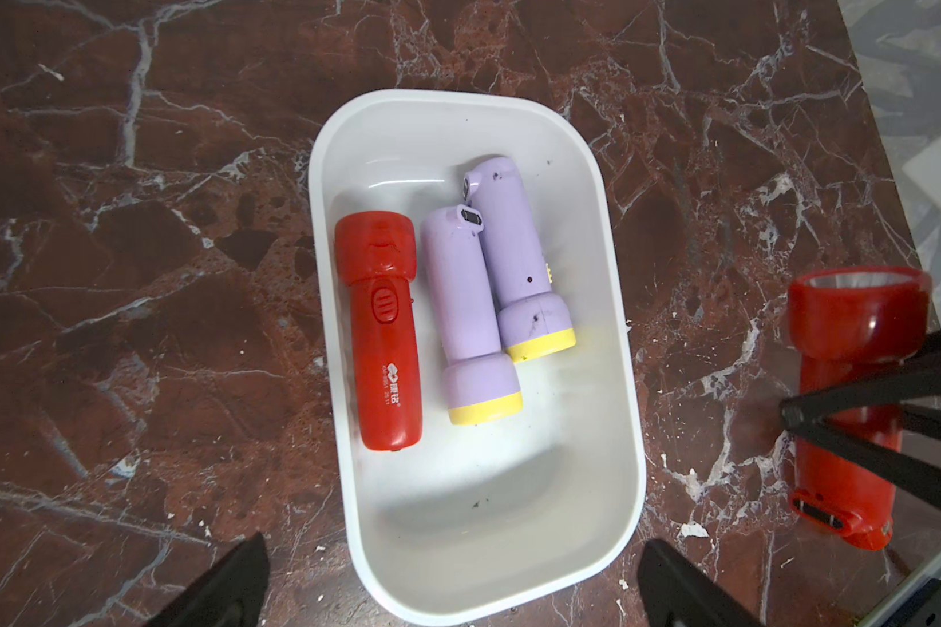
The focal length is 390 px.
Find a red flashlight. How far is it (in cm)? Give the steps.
Position in the image: (380, 333)
Edges: (372, 211), (390, 450)
Span in the image = √((390 - 372)² + (450 - 211)²) = 240 px
Physical span ≈ 12.0 cm
Depth = focal length · physical span / span in the image = 390 · 12.0 / 240 = 19.5 cm
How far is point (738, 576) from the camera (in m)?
0.313
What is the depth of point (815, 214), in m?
0.382
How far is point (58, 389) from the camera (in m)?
0.197
